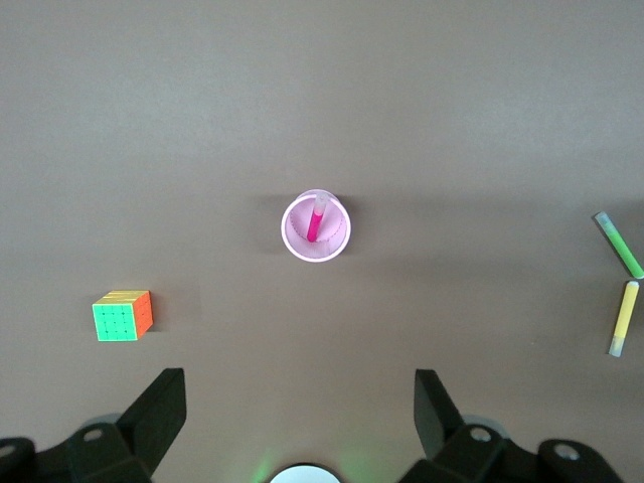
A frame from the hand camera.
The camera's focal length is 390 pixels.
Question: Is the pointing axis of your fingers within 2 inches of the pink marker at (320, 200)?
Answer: nope

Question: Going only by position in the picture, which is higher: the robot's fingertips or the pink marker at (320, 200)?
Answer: In the picture, the pink marker at (320, 200) appears higher than the robot's fingertips.

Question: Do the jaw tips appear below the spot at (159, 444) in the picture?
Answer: Nope.

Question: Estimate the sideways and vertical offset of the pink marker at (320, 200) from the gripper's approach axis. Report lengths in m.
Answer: Go 0.004 metres right and 0.090 metres up.

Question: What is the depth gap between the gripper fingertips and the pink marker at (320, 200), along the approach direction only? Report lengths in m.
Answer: 0.339 metres or so.

